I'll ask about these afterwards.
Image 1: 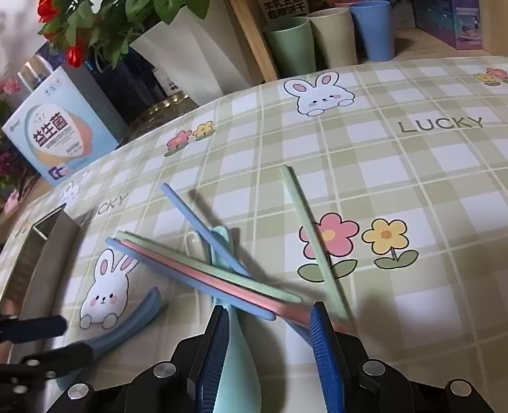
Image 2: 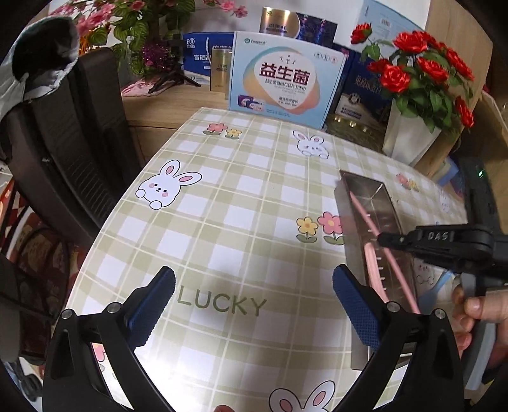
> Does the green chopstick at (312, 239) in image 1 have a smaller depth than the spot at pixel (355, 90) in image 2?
Yes.
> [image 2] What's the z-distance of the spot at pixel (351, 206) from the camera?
23.7 centimeters.
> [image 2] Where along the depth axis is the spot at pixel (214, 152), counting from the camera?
32.7 centimeters.
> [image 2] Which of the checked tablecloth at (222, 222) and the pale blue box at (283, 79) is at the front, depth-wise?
The checked tablecloth.
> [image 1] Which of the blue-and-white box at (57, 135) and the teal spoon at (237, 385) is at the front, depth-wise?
The teal spoon.
